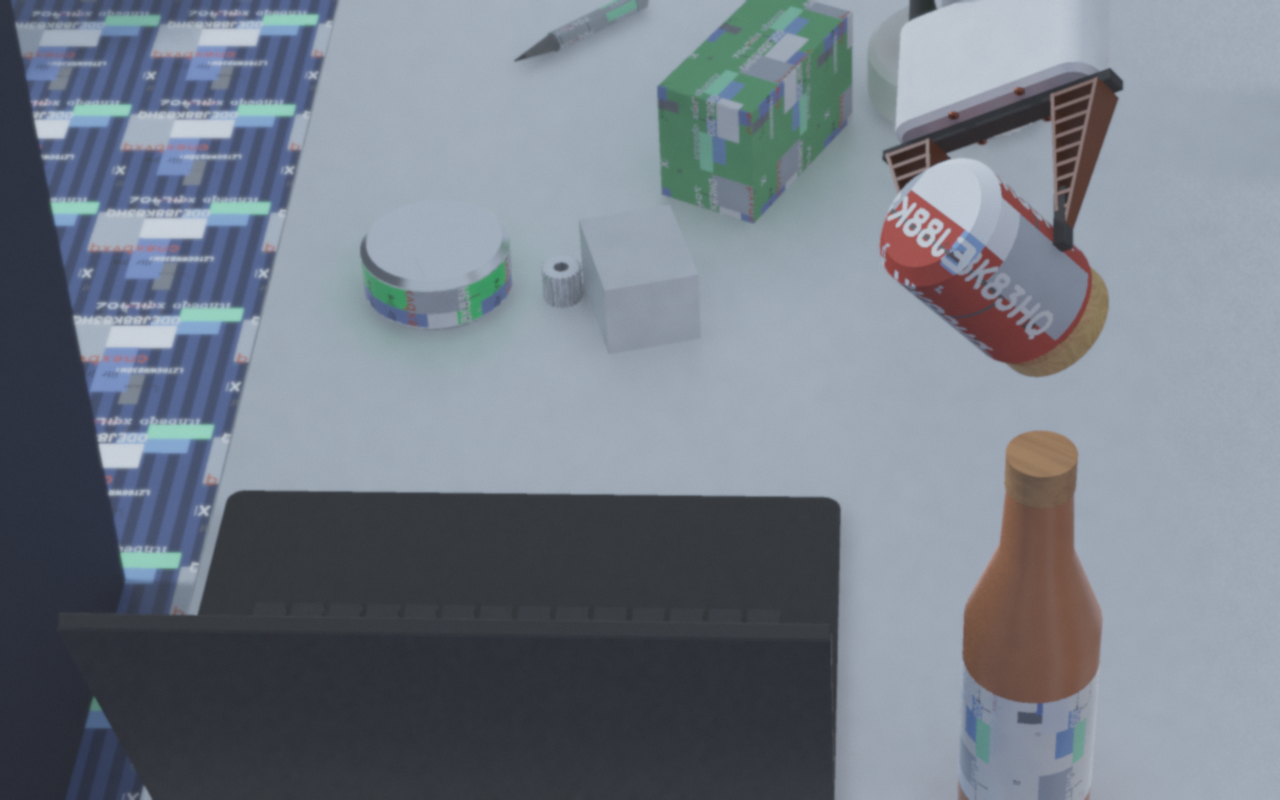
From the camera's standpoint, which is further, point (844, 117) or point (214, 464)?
point (214, 464)

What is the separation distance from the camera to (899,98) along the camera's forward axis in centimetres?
138.8

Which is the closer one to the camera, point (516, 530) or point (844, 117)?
point (516, 530)

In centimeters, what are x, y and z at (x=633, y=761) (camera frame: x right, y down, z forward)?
(-0.3, 16.2, 139.1)

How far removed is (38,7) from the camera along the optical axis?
3.419m

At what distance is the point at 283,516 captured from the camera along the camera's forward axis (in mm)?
1608

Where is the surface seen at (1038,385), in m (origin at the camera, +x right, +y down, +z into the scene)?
(0.216, -0.008, 1.684)

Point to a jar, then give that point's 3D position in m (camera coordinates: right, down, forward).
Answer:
(993, 268), at (0.146, -0.054, 1.278)

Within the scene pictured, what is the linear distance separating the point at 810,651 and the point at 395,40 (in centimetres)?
81.2

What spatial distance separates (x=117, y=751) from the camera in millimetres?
2526

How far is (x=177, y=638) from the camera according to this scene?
1.291m

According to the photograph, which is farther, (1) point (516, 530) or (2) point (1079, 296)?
(1) point (516, 530)

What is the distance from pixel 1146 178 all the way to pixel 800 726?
600 mm

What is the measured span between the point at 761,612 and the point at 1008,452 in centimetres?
27.8

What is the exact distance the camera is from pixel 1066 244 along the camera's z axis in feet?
4.264

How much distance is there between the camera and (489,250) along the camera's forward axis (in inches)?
68.56

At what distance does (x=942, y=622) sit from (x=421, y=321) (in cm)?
36.8

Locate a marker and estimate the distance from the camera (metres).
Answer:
(584, 26), 1.962 metres

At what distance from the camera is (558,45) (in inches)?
76.93
